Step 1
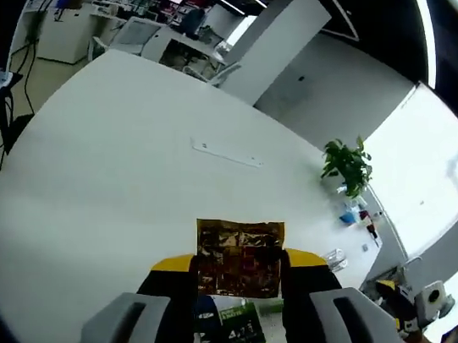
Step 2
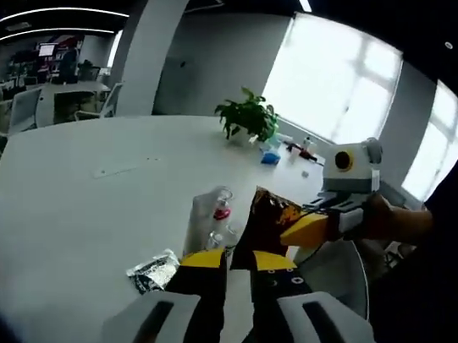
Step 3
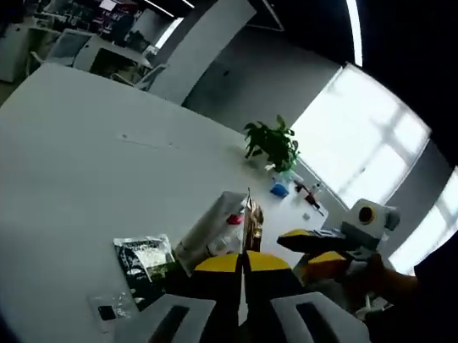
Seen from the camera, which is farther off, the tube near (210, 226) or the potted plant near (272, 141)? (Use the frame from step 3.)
potted plant
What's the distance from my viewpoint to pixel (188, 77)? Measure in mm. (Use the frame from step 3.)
2798
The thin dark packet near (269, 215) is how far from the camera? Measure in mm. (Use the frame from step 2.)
137
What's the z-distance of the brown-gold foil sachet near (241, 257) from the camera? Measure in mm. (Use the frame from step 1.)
105
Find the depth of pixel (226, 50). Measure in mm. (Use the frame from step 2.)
2603
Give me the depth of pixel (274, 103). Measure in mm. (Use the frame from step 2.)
2497
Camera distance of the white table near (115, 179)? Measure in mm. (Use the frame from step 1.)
292
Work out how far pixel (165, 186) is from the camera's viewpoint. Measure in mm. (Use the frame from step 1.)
357
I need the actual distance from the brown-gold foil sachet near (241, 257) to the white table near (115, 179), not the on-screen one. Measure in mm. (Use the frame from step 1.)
294
